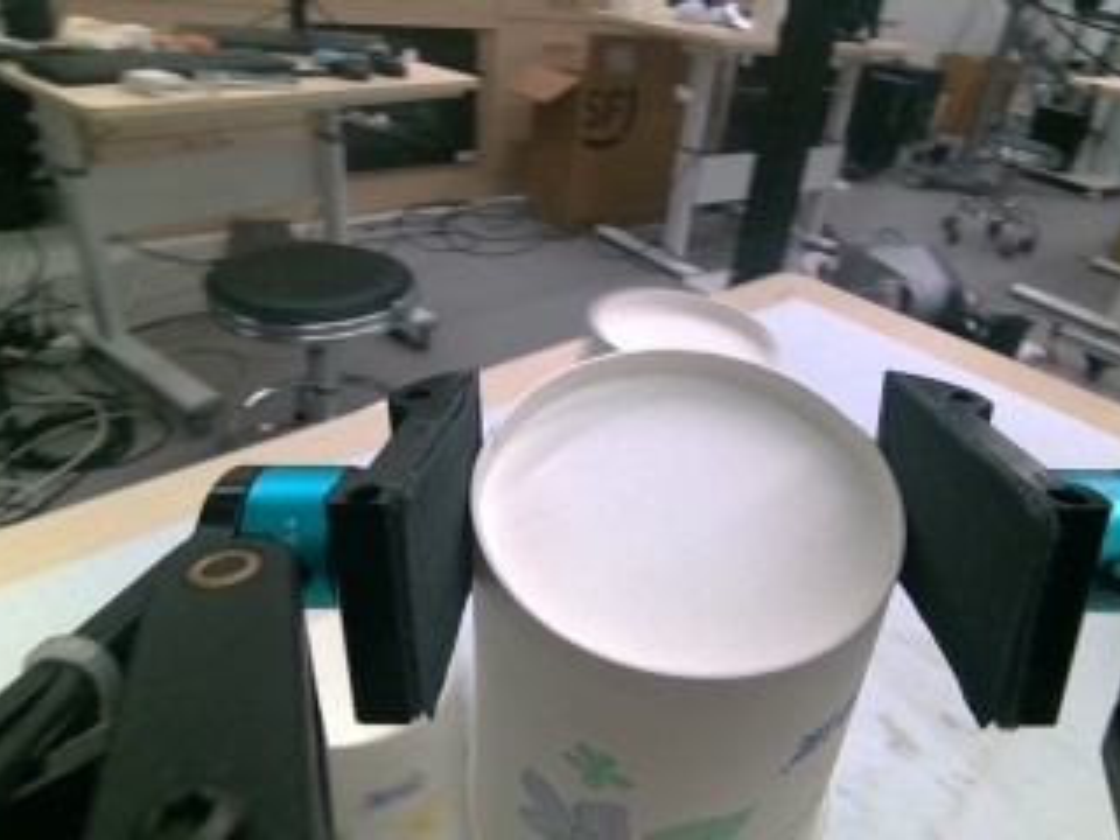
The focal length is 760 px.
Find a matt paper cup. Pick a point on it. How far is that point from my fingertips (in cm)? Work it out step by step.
Where the fingertips would meet: at (677, 470), depth ~ 11.4 cm
Matt paper cup: at (687, 498), depth ~ 9.1 cm
Ahead = object depth - fingertip depth = 9.1 - 11.4 = -2.3 cm
Right of the fingertips ~ -0.1 cm
Down from the fingertips ~ 0.2 cm
Straight-line distance = sqrt(ahead**2 + right**2 + down**2) = sqrt((-2.3)**2 + (-0.1)**2 + 0.2**2) = 2.3 cm
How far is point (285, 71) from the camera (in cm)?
143.5
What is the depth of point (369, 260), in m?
1.291
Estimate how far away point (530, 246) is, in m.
2.619
